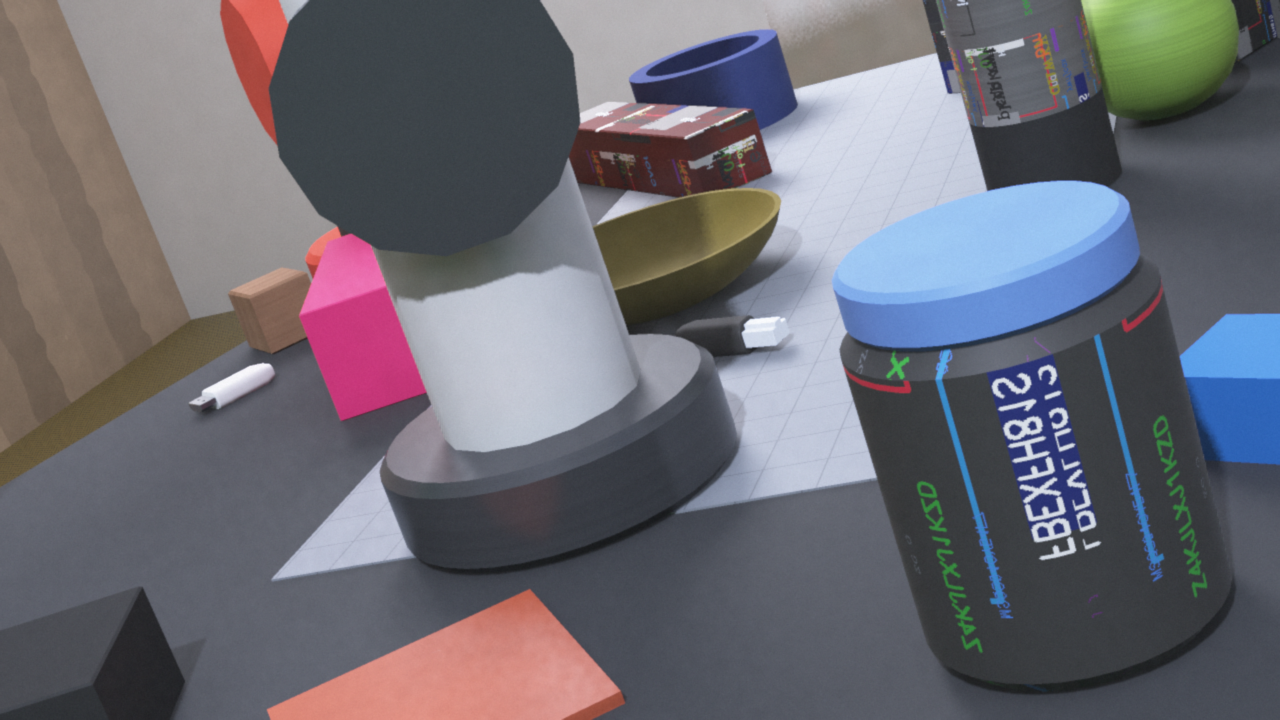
### Compared with the jar located at (1033,436), is the block located at (272,309) farther from the camera?
yep

### Compared with the plug located at (734,334), is the box located at (668,148) farther from the camera?
yep

### Compared with the point at (658,81), is the point at (869,319) farther from the camera?
nope

### Compared with the point at (215,395), is the point at (559,47) farther from the camera?
nope

